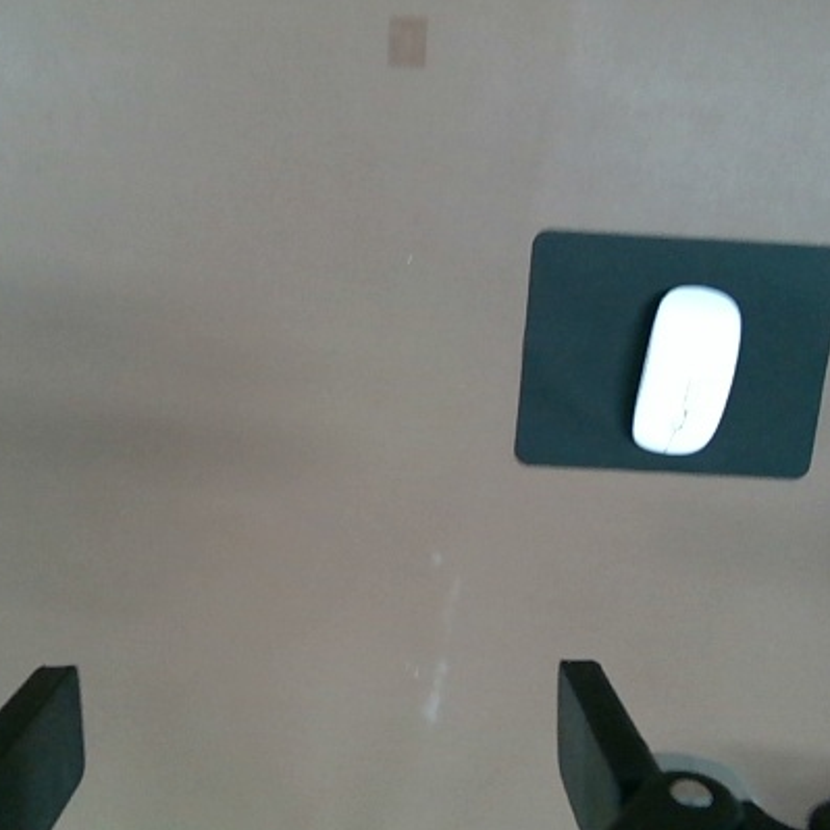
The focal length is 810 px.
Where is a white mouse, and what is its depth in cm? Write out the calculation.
Location: (697, 321)
Edges: (670, 453), (707, 287)
Span in pixels = √((707 - 670)² + (453 - 287)²) = 170 px
Actual span ≈ 11.4 cm
Depth = focal length · actual span / span in pixels = 810 · 11.4 / 170 = 54.3 cm
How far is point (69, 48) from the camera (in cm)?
51.4
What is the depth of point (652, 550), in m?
0.58
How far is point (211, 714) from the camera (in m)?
0.61
